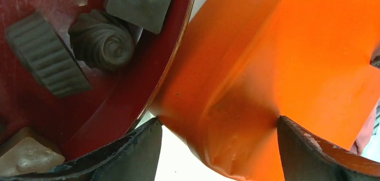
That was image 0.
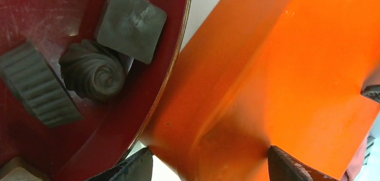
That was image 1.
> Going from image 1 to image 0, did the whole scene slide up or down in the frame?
Up
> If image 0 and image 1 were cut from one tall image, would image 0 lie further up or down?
Down
